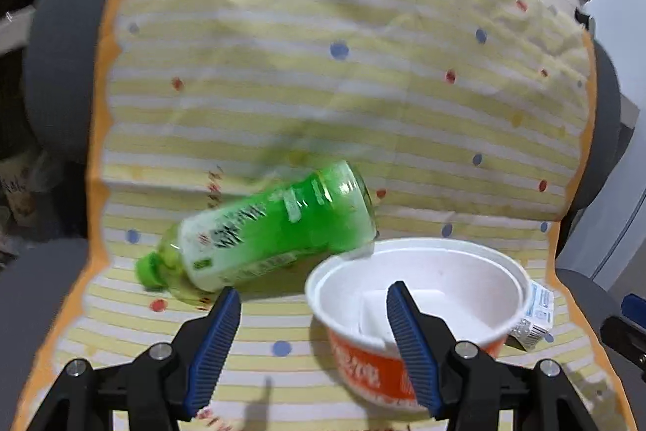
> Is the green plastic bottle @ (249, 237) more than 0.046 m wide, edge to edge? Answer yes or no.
Yes.
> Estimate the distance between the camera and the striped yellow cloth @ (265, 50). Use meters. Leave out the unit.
0.226
